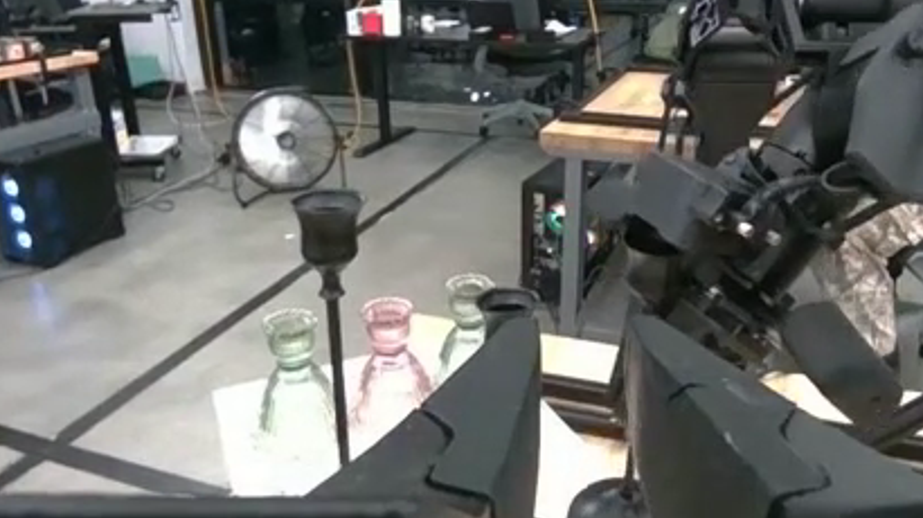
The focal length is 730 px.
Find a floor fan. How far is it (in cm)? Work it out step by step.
Pixel: (266, 143)
Opposite edges: (230, 140), (336, 140)
Apparent size = 336 - 230 = 106 px
Real size ≈ 51.8 cm
Distance from the camera = focal length * real size / apparent size = 730 * 51.8 / 106 = 356.7 cm
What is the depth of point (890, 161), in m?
0.307
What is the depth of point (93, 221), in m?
3.346
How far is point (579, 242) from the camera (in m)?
2.202
